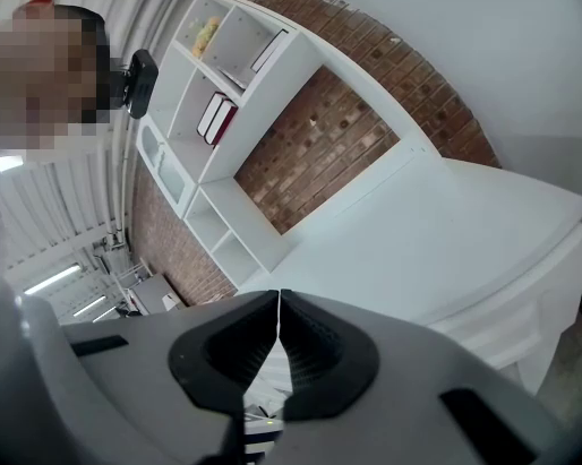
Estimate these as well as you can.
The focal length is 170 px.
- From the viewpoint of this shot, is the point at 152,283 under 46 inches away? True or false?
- False
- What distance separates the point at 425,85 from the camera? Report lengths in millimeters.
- About 423 millimeters.
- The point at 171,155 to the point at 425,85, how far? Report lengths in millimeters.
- Around 1176 millimeters, point to point.
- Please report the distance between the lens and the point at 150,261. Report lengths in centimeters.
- 249.0 centimeters.
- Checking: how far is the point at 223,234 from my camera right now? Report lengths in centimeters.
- About 98.1 centimeters from the camera.
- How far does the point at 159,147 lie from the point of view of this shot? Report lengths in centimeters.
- Estimated at 69.7 centimeters.
